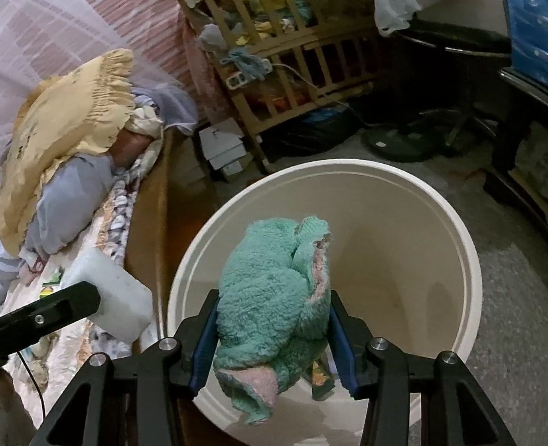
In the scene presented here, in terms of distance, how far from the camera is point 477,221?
57.0 cm

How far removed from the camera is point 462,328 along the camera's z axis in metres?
0.116

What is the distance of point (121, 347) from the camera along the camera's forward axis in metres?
0.180

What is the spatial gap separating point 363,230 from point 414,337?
166 millimetres

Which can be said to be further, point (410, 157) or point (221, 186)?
point (221, 186)

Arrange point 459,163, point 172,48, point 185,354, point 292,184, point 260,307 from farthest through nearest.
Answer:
1. point 172,48
2. point 459,163
3. point 292,184
4. point 260,307
5. point 185,354

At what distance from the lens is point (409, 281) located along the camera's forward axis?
277 mm

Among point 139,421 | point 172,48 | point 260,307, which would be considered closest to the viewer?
point 139,421

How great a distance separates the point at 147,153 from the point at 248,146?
656 mm

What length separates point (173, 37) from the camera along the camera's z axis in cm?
105.2

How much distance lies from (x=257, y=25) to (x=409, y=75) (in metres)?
0.636

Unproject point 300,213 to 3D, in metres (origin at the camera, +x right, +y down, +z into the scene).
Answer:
(0.032, -0.011, 0.294)

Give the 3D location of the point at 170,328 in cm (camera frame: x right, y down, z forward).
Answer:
(-9.2, 9.3, 19.1)

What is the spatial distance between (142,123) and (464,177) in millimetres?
1004

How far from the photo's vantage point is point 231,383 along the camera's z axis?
8.2 cm

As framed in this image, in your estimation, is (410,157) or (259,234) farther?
(410,157)

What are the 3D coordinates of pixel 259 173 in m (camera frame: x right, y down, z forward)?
(-0.066, -0.219, 1.086)

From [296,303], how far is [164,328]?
0.553ft

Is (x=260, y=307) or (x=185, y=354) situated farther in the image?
(x=260, y=307)

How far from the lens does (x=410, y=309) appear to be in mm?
291

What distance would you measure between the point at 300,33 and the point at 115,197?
0.841 metres

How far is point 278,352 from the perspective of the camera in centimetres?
8.5

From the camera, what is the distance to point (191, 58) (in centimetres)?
113.9
